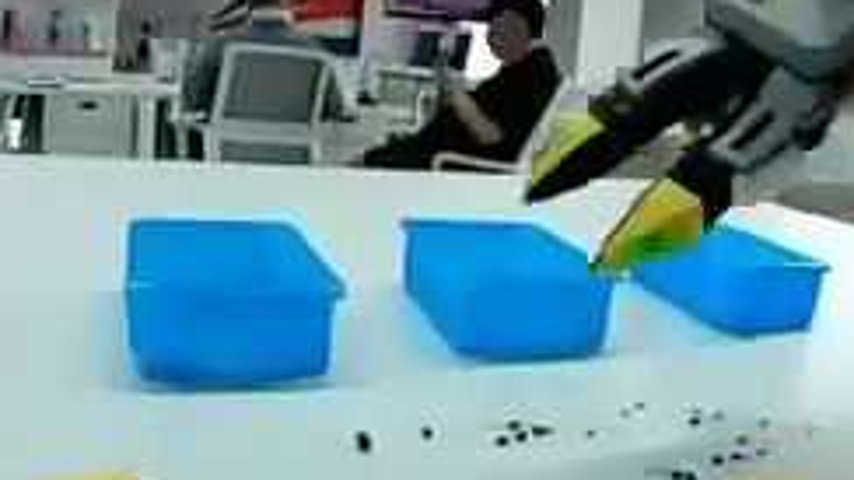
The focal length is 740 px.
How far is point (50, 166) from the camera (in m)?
0.977
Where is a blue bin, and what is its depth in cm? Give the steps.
Location: (229, 303)
Edge pixels: (127, 304), (334, 304)
Size in the image = 334 - 127 = 207 px
Physical size ≈ 11.2 cm
Distance = focal length × physical size / size in the image = 740 × 11.2 / 207 = 40.0 cm
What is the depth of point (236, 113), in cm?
276.3
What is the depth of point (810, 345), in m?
0.503
